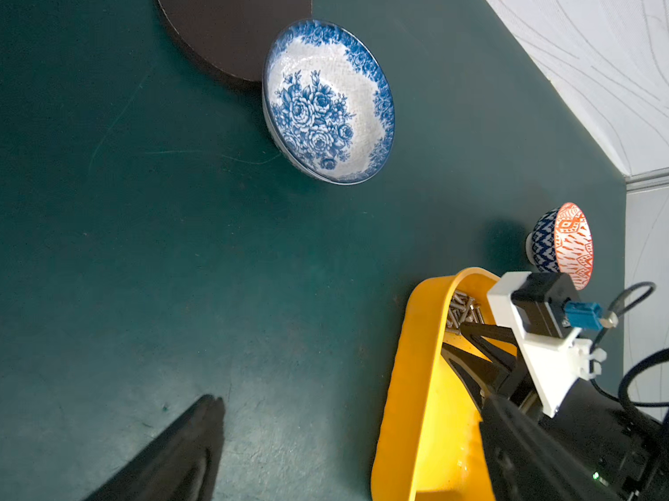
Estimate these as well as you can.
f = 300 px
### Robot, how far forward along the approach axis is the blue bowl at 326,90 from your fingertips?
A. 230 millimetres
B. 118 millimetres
A

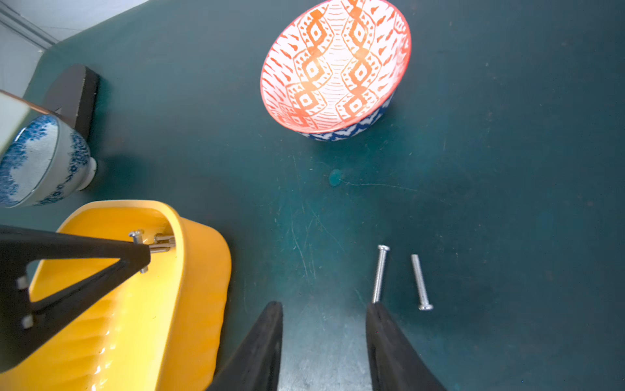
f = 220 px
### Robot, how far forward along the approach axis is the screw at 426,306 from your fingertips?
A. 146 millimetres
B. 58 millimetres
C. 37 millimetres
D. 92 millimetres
C

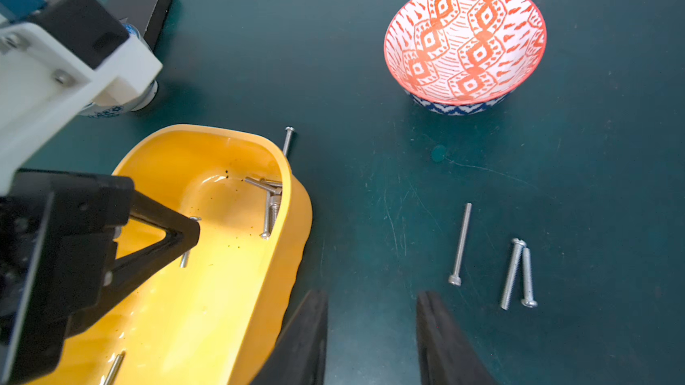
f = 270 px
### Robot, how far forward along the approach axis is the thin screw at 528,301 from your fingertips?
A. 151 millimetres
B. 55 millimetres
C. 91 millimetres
B

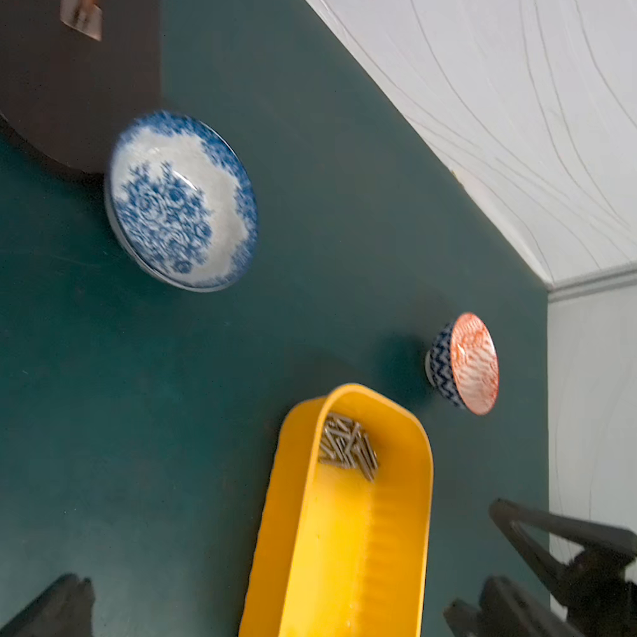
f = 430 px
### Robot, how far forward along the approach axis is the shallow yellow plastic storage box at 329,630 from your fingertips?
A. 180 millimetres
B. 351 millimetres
A

